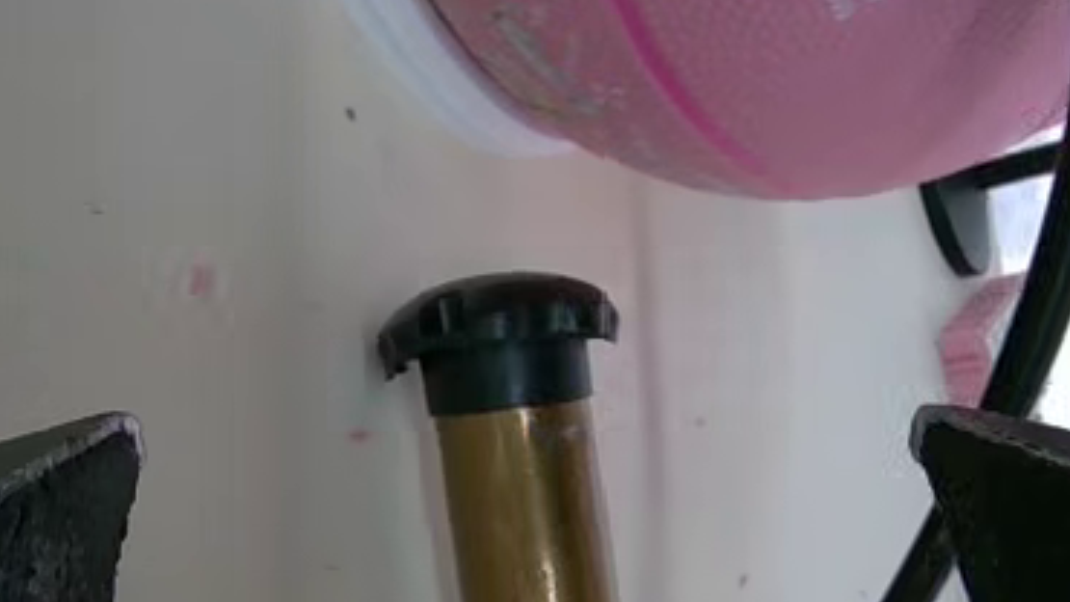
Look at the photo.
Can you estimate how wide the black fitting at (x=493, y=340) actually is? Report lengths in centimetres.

~2.4 cm

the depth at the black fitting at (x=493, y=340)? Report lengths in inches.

~8.2 in

